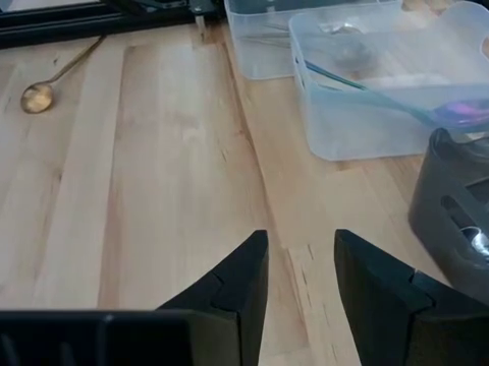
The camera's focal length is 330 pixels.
Operator: Based on the wrist camera, what up or down move of the end effector aligns it with the gold spoon?
A: up by 22mm
B: down by 22mm
Robot: A
Operator: how far is the gold spoon off the gripper centerline, left or right?
A: left by 287mm
B: right by 287mm
Robot: A
Operator: What's the approach distance from the fingertips to the gold spoon?
A: 35mm
B: 145mm
C: 71mm
D: 296mm
Robot: D
